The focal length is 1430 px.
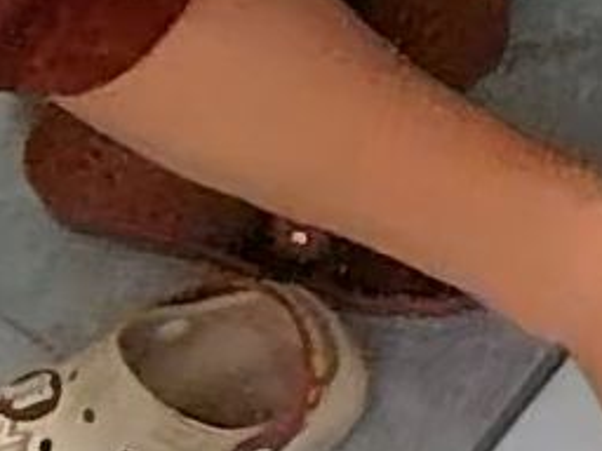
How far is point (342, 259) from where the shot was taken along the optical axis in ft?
1.84

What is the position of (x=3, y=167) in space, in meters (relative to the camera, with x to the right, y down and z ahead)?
(-0.131, -0.025, 0.631)

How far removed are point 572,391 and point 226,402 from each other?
14.4cm

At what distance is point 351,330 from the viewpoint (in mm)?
555

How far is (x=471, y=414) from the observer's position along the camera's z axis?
1.849ft

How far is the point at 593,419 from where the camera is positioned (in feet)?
1.86

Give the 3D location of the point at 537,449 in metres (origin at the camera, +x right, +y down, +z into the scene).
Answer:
(0.093, 0.089, 0.561)

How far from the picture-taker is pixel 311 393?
0.53 m

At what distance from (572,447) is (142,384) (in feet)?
0.57

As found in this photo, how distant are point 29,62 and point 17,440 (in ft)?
0.66

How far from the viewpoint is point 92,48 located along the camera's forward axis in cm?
35.5

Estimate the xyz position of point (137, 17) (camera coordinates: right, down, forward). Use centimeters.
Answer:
(-4.0, -5.1, 35.6)

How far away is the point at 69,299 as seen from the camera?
586 millimetres

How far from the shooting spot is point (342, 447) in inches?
21.71

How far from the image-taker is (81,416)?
1.681 ft
